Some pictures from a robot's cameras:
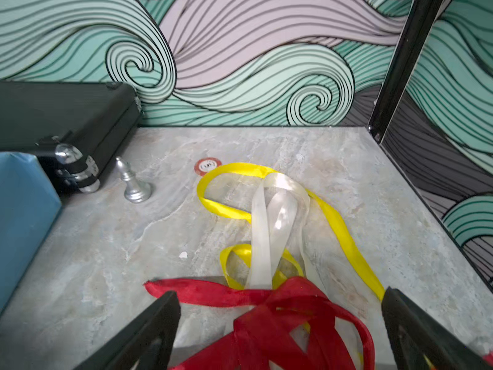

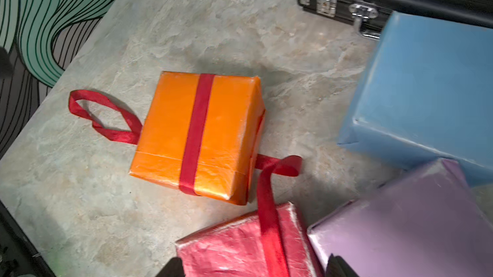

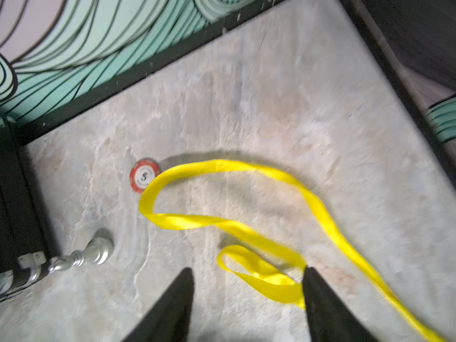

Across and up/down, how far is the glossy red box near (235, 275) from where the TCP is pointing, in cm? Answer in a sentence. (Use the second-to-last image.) To face the glossy red box near (235, 275) head-on, the hand should translate 1.5 centimeters to the left and 11.4 centimeters down.
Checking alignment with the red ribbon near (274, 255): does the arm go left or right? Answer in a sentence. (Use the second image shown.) To line up with the red ribbon near (274, 255), the gripper must shift right.
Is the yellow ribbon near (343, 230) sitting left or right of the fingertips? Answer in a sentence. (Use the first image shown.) Aligning the TCP with the yellow ribbon near (343, 230) requires a shift to the right.
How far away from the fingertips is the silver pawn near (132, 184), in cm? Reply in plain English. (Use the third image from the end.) Distance from the fingertips to the silver pawn near (132, 184): 24.4 centimeters.
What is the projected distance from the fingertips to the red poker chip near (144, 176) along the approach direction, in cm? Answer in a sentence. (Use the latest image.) Along where the gripper points, the separation between its tips and the red poker chip near (144, 176) is 14.8 centimeters.
